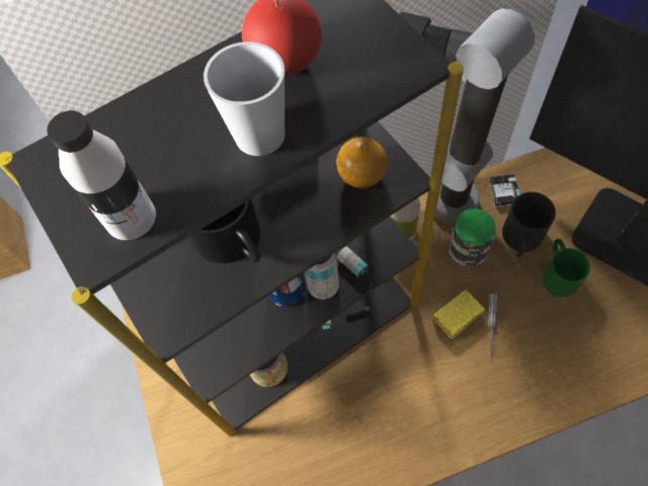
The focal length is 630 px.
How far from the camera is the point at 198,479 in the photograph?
45.97 inches

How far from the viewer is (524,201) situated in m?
1.306

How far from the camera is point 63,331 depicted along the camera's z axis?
214.6 centimetres

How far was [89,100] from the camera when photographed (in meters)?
1.318

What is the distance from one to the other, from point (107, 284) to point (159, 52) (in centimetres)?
81.5

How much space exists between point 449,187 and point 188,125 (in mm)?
724

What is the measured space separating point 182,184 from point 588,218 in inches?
39.76

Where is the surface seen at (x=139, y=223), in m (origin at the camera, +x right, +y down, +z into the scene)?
(-0.169, -0.018, 0.582)

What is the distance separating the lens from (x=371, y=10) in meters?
0.710

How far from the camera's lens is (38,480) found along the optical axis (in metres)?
1.935

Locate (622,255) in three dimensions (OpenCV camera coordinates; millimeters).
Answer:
(620, 26, 1299)

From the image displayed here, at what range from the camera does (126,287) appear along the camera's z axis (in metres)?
0.831

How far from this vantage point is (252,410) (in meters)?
1.207

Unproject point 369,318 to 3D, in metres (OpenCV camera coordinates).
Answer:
(0.091, 0.152, 1.274)

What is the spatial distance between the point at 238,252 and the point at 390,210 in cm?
21.2

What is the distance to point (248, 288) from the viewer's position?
32.23 inches

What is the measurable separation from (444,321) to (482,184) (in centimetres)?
35.3

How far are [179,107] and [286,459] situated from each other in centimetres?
74.8
